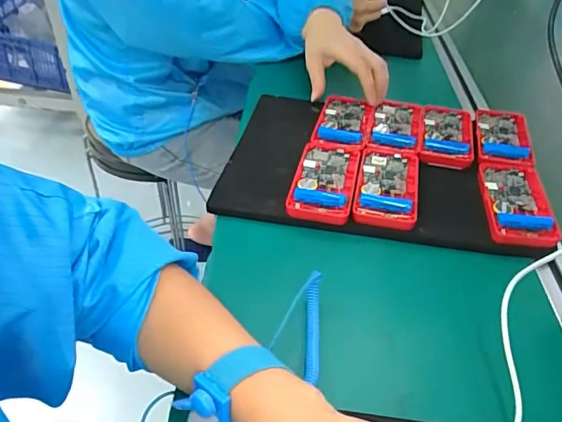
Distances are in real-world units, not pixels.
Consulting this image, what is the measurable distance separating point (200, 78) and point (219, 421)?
714 mm

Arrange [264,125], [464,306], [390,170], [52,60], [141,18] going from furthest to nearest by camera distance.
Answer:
[52,60] > [141,18] > [264,125] > [390,170] > [464,306]

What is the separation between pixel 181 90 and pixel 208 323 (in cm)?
67.1

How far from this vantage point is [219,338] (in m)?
0.29

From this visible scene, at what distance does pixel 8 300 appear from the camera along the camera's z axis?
0.22 m

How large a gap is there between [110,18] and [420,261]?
60.8cm

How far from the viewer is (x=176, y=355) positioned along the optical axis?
0.942 feet

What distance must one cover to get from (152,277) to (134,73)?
603 mm

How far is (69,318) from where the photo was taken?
0.26m

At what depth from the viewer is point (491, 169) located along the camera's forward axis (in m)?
0.51

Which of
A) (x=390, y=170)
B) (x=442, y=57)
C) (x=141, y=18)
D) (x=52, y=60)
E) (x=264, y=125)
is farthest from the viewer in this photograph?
(x=52, y=60)

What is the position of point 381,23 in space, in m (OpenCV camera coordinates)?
(0.178, -0.324, 0.834)

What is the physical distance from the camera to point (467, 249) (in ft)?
1.43

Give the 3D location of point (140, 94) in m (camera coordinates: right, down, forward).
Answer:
(-0.242, -0.199, 0.852)

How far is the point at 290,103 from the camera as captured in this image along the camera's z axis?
646 millimetres

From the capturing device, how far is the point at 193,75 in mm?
857

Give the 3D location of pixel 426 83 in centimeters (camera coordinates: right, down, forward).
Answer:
(26.1, -22.6, 83.5)

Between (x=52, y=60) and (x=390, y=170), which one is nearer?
(x=390, y=170)

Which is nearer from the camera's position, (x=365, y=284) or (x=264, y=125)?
(x=365, y=284)

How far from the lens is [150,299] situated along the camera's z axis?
0.969ft

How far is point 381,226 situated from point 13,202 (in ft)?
1.00

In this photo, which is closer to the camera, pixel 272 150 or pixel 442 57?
pixel 272 150

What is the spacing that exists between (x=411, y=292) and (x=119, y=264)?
0.922ft
